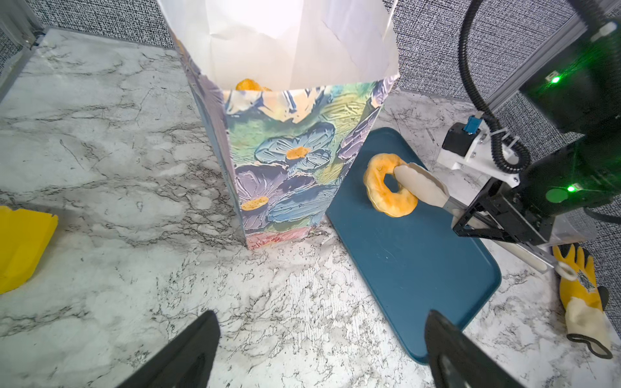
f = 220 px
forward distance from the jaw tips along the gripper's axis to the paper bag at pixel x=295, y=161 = 0.10 metres
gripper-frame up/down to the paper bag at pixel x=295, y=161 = 0.04 metres up
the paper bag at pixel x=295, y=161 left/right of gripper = Left
